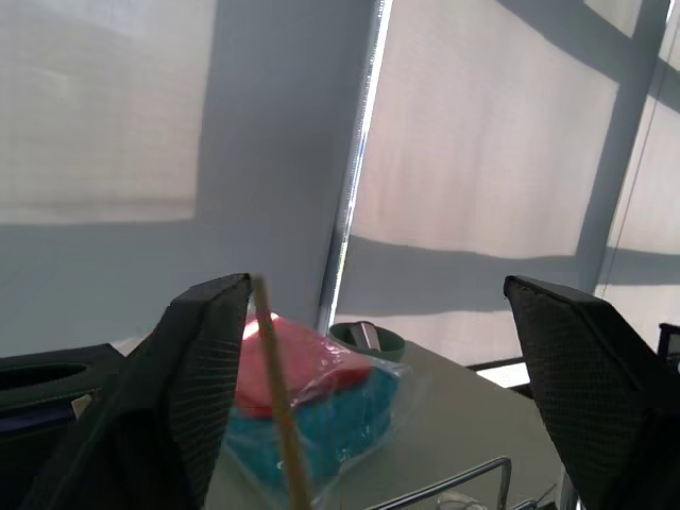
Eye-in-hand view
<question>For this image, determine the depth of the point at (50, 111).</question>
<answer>57.8 centimetres</answer>
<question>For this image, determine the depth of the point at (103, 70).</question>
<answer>59.5 centimetres</answer>
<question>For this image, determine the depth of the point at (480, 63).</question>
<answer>97.0 centimetres</answer>
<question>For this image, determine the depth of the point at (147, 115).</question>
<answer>64.2 centimetres</answer>
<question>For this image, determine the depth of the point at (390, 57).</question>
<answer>85.4 centimetres</answer>
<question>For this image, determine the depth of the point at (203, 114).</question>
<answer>69.1 centimetres</answer>
